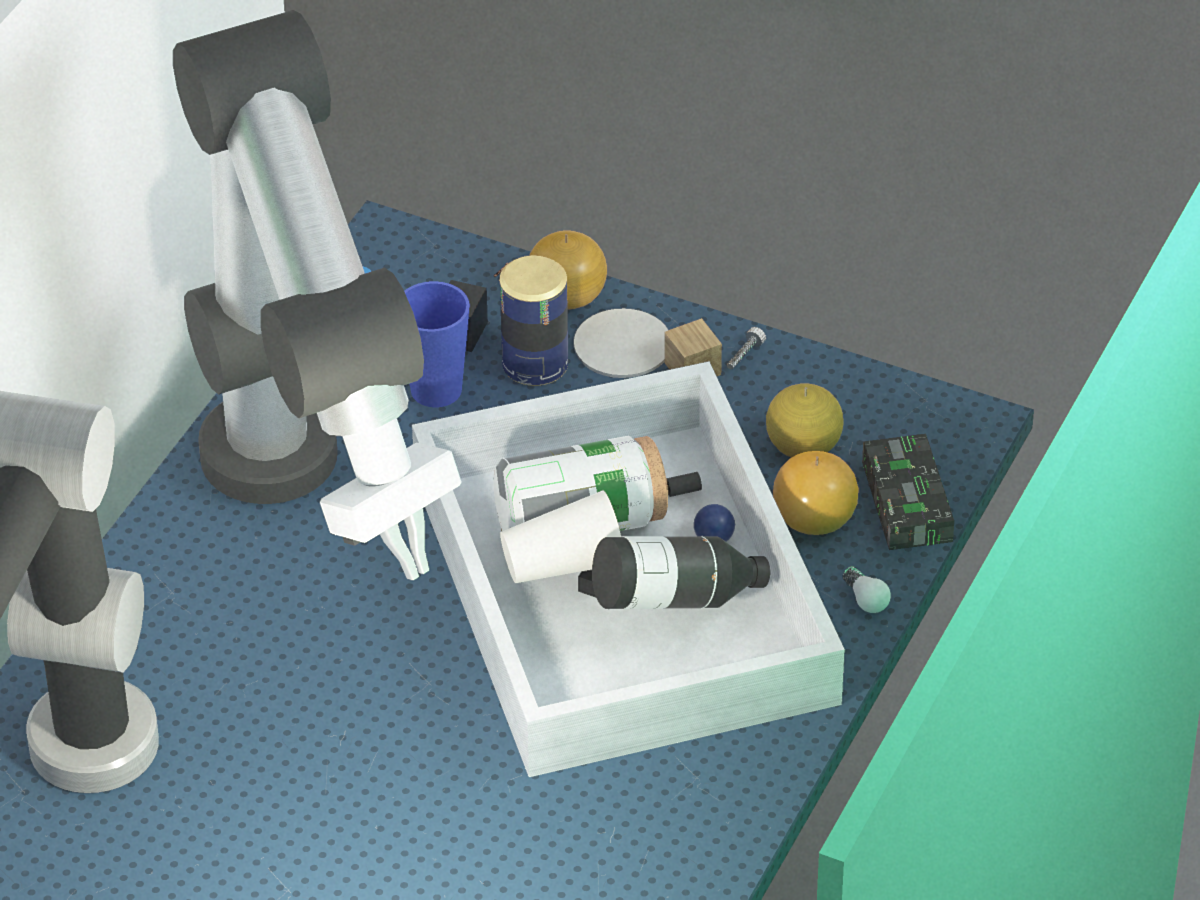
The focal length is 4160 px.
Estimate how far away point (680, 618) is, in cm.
390.6
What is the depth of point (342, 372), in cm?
353.3
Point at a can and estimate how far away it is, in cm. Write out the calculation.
Position in the image: (534, 320)
Opposite edges: (532, 256), (535, 385)
Apparent size = sqrt((535 - 532)**2 + (385 - 256)**2) = 129 px
Actual size ~ 13.2 cm
Depth = focal length * actual size / apparent size = 4160 * 13.2 / 129 = 425.7 cm
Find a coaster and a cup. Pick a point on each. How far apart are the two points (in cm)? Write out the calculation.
Coaster: pixel (621, 343), depth ~ 417.6 cm
Cup: pixel (559, 539), depth ~ 385.2 cm
Offset across the image ~ 19.9 cm
Depth offset = 417.6 - 385.2 = 32.4 cm
Straight-line distance = sqrt(offset across the image**2 + depth offset**2) = sqrt(19.9**2 + 32.4**2) = 38.0 cm
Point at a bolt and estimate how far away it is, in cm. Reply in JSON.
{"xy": [752, 340], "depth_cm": 416.5}
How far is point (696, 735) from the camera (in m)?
3.800
